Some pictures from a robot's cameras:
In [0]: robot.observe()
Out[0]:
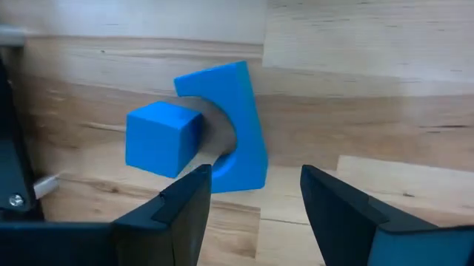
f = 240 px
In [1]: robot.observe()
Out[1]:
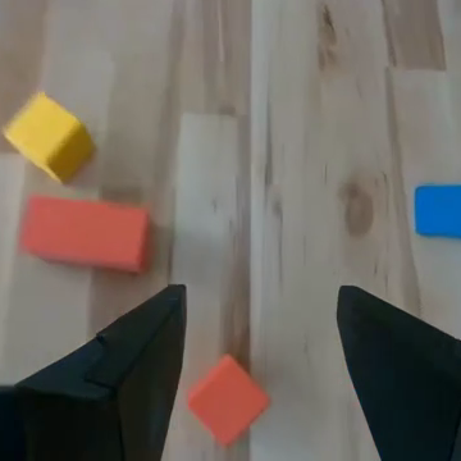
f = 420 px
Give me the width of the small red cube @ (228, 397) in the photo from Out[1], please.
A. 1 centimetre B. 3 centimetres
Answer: B
